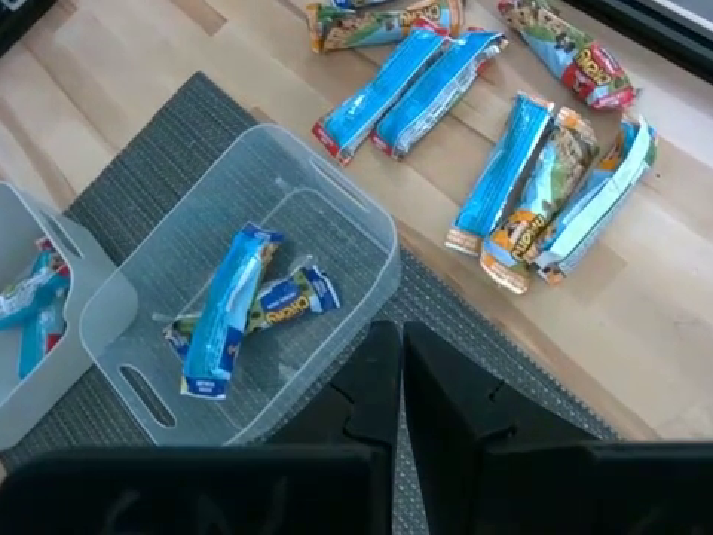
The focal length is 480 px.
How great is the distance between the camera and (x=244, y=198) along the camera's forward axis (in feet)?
1.227

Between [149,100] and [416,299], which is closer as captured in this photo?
[416,299]

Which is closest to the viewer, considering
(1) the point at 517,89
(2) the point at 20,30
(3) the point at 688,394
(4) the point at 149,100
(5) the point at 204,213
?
(3) the point at 688,394

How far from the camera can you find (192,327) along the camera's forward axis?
1.158 ft

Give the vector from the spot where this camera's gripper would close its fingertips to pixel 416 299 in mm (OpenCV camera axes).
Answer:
(32, 5, 244)

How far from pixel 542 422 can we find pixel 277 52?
0.447 metres

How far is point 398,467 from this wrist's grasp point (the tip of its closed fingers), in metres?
0.247

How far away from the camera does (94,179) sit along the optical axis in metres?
0.458

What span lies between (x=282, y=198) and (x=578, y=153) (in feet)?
0.739

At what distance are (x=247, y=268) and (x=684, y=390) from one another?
0.298m

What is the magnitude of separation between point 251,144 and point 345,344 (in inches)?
6.10

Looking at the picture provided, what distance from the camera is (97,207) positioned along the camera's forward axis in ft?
1.468

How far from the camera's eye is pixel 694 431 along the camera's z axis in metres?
0.290

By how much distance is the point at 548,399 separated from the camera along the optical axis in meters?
0.314

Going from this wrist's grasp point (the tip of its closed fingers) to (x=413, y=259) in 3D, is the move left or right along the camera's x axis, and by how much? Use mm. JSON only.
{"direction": "right", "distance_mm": 31}

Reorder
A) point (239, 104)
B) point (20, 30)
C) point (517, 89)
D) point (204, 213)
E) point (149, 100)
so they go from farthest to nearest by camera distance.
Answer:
1. point (20, 30)
2. point (149, 100)
3. point (239, 104)
4. point (517, 89)
5. point (204, 213)

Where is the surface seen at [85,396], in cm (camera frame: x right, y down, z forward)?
(-22.5, 10.6, 40.1)

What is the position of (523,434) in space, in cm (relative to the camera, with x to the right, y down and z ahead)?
(2.1, 2.1, 6.1)

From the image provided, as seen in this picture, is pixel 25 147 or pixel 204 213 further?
pixel 25 147

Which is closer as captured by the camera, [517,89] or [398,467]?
[398,467]

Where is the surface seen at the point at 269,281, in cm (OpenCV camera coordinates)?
(-6.5, 1.0, 36.2)

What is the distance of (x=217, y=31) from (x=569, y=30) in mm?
318

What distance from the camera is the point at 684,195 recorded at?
0.325 m

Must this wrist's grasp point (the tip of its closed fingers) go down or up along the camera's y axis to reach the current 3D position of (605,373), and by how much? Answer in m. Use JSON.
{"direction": "down", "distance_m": 0.051}

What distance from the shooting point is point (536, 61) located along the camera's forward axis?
374 millimetres

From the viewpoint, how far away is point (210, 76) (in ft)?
1.492

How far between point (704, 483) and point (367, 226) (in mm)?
330
